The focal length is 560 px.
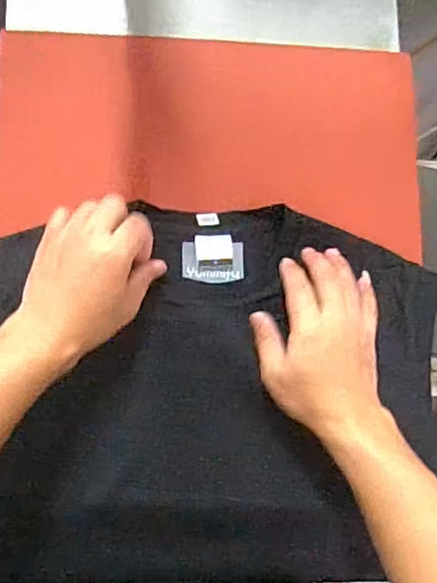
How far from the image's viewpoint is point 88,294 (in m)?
0.41

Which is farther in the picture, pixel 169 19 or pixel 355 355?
pixel 169 19

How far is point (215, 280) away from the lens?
0.52m

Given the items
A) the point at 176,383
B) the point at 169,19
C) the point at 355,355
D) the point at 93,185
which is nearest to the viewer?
the point at 355,355

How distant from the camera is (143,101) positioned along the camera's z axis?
0.57 metres

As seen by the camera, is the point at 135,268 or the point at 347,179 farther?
the point at 347,179

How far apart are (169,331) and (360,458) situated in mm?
202

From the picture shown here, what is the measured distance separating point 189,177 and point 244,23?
190 mm

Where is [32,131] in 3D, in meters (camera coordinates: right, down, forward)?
(-0.173, -0.142, 0.548)

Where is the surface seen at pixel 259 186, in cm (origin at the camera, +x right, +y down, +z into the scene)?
(3.9, -9.5, 56.2)

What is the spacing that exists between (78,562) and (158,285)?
9.98 inches

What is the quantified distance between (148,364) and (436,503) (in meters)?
0.26

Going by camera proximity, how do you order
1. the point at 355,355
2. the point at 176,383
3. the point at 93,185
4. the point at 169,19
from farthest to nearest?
the point at 169,19, the point at 93,185, the point at 176,383, the point at 355,355

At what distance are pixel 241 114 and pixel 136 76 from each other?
0.348 ft

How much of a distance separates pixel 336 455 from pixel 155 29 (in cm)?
46.1

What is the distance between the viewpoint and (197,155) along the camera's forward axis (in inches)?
22.39

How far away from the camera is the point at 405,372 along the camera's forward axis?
51.8 centimetres

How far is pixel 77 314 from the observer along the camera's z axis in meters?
0.41

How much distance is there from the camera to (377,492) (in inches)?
15.34

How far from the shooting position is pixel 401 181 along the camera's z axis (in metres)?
0.57

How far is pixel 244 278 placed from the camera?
0.52 meters

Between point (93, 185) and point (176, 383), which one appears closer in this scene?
point (176, 383)

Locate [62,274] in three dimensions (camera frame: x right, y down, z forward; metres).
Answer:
(-0.115, -0.010, 0.417)
